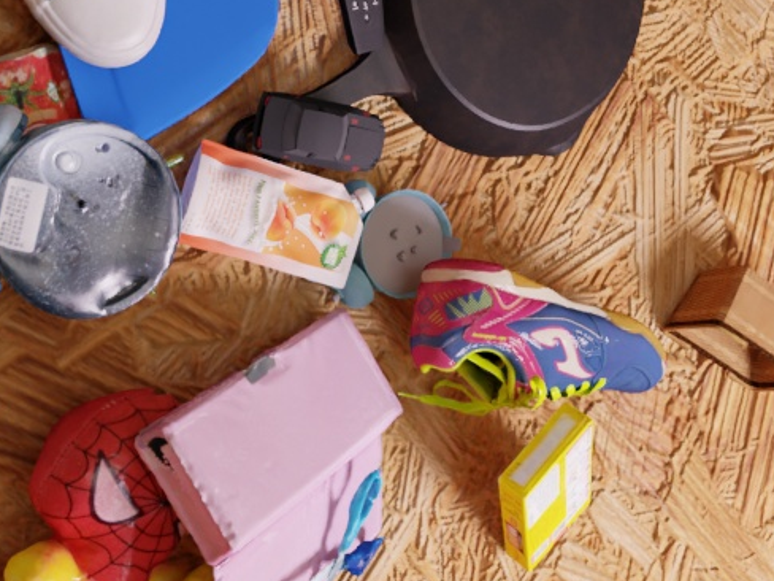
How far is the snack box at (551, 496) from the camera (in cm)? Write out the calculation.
Edges: (593, 429), (503, 540)
Real size ≈ 10.3 cm
Apparent size = √((593 - 503)² + (540 - 429)²) = 143 px
Focal length ≈ 1460 px
Distance = focal length · real size / apparent size = 1460 · 10.3 / 143 = 105.2 cm
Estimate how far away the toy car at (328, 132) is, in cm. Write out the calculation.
Edges: (255, 119), (384, 141)
Real size ≈ 8.5 cm
Apparent size = √((384 - 255)² + (141 - 119)²) = 131 px
Distance = focal length · real size / apparent size = 1460 · 8.5 / 131 = 94.7 cm
